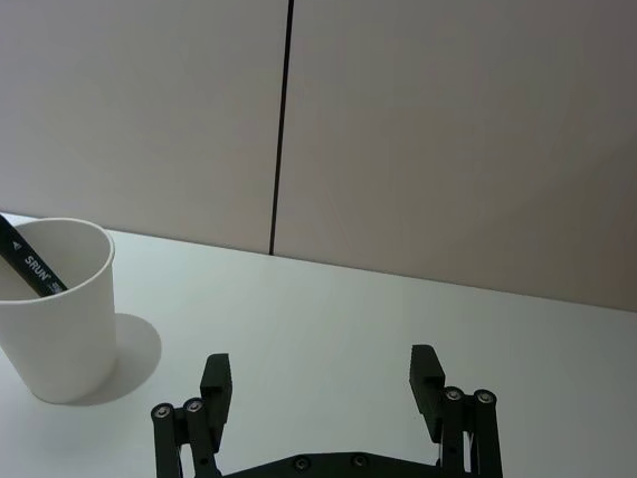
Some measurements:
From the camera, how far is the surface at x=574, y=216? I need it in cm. Estimated at 41.8 centimeters.
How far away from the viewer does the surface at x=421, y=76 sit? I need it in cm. Depth: 35.9 centimeters.
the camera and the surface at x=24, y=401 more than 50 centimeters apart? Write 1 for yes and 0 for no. 0
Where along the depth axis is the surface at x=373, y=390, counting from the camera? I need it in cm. That's 36.5 centimeters.
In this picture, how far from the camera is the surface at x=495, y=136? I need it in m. Maybe 0.382 meters.
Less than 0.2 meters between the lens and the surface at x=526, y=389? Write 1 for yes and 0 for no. 0
